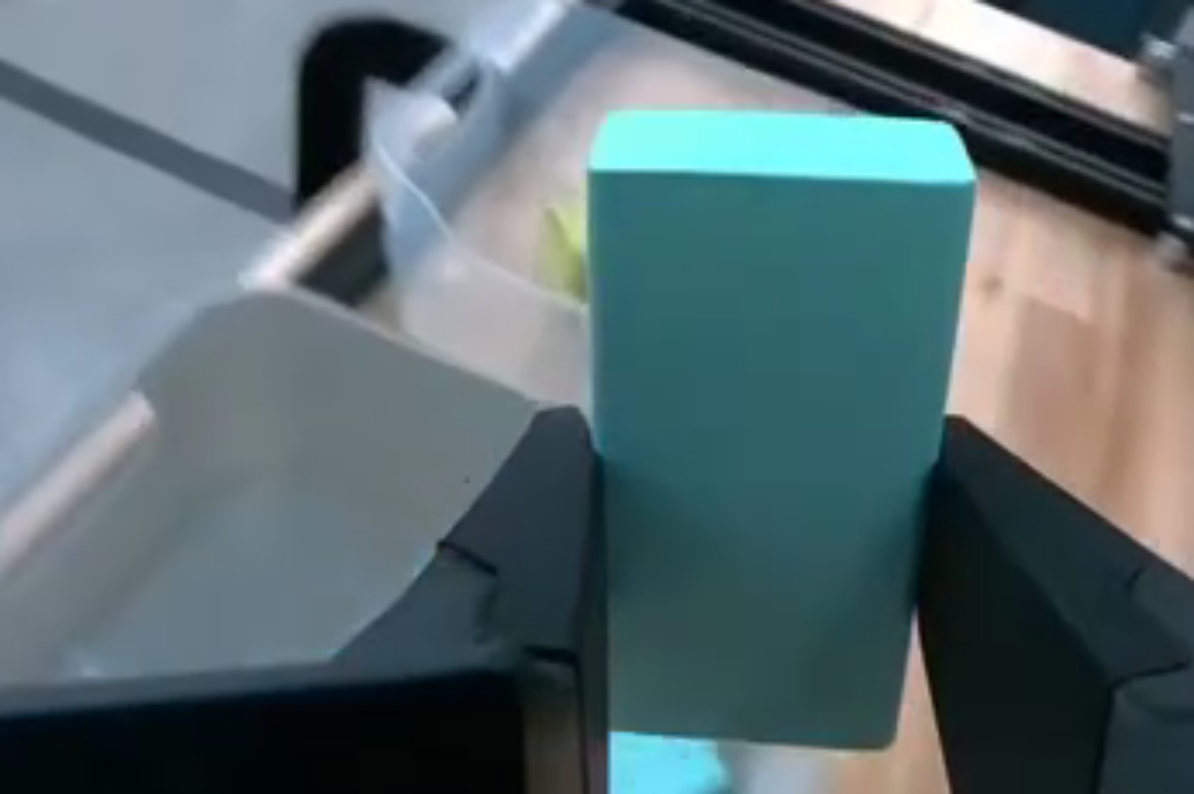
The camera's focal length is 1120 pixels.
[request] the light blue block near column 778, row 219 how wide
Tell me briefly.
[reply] It's about 2.9 centimetres across.
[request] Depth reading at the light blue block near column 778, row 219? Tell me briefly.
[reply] Estimated at 8.7 centimetres.
